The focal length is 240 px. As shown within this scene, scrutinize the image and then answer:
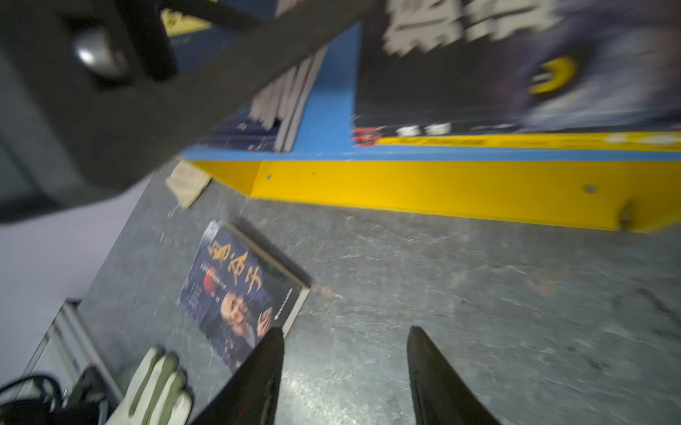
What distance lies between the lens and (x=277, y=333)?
8.8 centimetres

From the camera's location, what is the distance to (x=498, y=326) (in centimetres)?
24.3

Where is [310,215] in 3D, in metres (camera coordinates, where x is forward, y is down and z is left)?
(0.378, 0.015, 0.052)

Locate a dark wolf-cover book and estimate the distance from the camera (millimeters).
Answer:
(479, 73), 135 millimeters

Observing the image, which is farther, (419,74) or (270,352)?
(419,74)

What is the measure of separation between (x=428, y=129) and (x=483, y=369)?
232 millimetres

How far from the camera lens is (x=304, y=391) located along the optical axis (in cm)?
29.5

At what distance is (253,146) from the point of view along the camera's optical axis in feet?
0.76

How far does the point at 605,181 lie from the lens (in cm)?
23.7

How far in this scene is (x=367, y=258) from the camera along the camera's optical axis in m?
0.32

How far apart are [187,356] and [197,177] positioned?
31.7cm

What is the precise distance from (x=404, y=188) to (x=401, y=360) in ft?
0.63

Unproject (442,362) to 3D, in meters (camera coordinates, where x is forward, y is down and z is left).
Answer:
(0.074, 0.046, -0.031)

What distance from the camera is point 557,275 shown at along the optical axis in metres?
0.24

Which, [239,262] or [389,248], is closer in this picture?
[389,248]

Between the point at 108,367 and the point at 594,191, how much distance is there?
0.78 m

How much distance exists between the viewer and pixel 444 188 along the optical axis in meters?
0.30

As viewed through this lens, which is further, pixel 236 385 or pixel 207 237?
pixel 207 237
